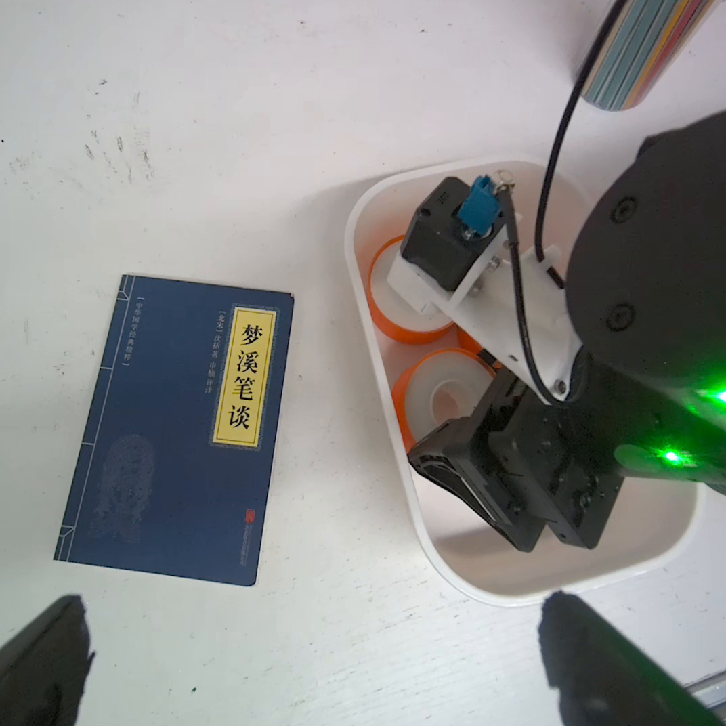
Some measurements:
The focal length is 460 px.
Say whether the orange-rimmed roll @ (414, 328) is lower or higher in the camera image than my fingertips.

higher

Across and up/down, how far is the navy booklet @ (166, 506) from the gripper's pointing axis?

10.3 centimetres to the left, then 12.0 centimetres down

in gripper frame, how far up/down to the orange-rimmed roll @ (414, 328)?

3.2 centimetres down

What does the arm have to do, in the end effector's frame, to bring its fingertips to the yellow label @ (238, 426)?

6.0 centimetres to the left, then 8.5 centimetres down, then 19.0 centimetres forward

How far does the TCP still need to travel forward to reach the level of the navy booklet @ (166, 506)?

15.7 centimetres

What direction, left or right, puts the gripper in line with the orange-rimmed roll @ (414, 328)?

right

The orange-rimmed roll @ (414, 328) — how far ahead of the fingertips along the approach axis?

22.2 centimetres

